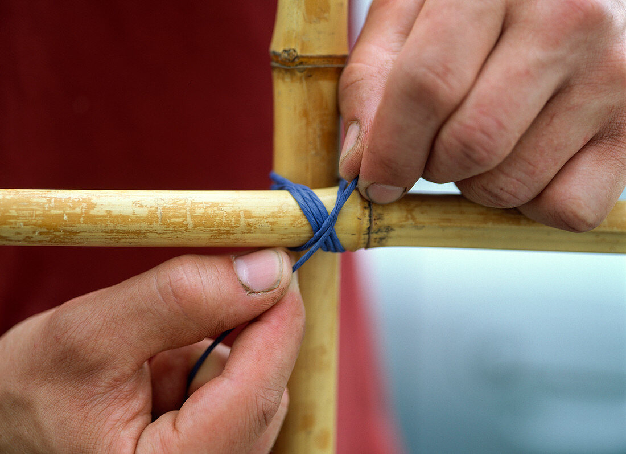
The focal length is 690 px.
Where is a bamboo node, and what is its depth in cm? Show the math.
Location: (305, 60)
Endpoints: (271, 58), (345, 61)
Span in pixels = sqrt((345 - 271)^2 + (61 - 58)^2) = 74 px
True span ≈ 2.2 cm
Depth = focal length * true span / span in pixels = 690 * 2.2 / 74 = 20.5 cm
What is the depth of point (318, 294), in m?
0.224
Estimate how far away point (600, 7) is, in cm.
16.5
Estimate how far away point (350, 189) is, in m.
0.196
